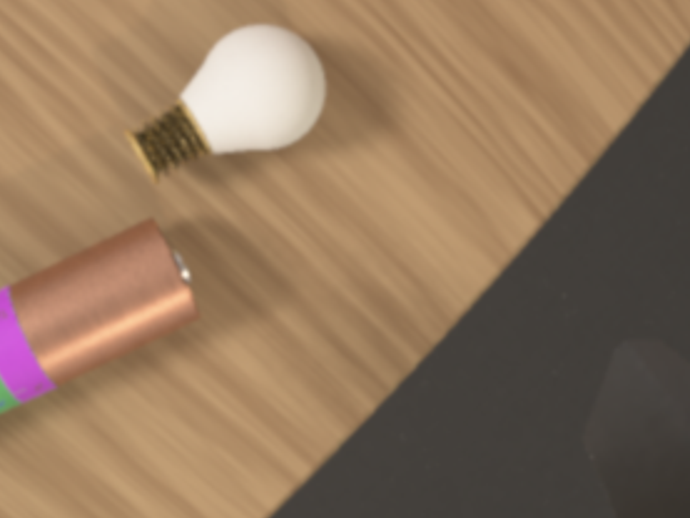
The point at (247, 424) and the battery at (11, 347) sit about 5.5 centimeters from each other.
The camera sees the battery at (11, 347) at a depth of 15.7 centimeters.
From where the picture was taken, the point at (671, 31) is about 20.4 centimeters away.
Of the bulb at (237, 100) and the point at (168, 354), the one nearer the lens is the bulb at (237, 100).
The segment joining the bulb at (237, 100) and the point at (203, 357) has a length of 5.5 centimeters.
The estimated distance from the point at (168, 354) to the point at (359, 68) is 6.9 centimeters.
